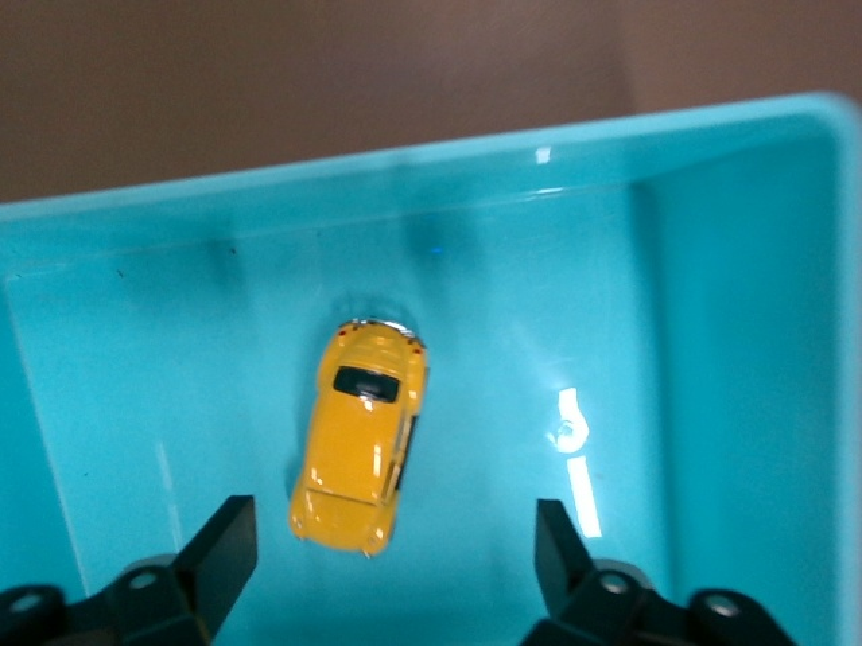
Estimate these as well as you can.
gripper pushed 7 cm where it points... still short of the bin located at 701,176? Format: JSON
=> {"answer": false}
Compute the lateral displacement of the bin located at 701,176 from the center of the fingertips. In centimeters, please. Format: JSON Count right as positive.
=> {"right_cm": 10.5}
Say whether I should move up or down, in my camera's view, to point at the bin located at 701,176. Format: JSON
=> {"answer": "up"}
